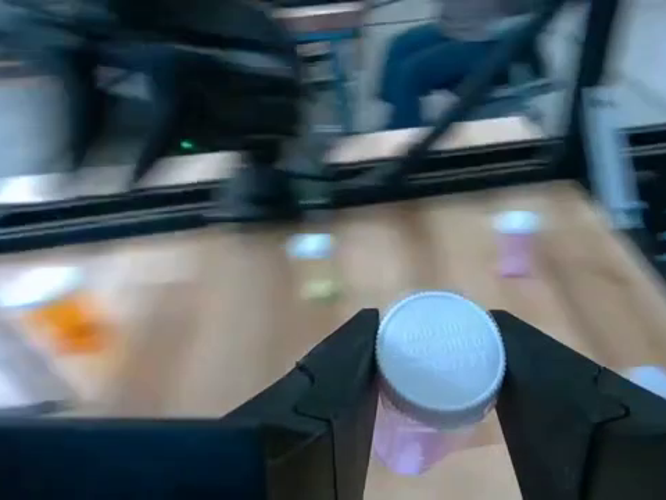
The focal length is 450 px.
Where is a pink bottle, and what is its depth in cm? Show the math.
Position in the image: (439, 345)
Edges: (381, 382), (500, 385)
Size in the image = sqrt((500 - 381)^2 + (385 - 382)^2) = 119 px
Physical size ≈ 2.3 cm
Depth = focal length * physical size / size in the image = 450 * 2.3 / 119 = 8.7 cm
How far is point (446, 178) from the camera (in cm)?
52.4
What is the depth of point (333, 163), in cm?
54.0
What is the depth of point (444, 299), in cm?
9.8
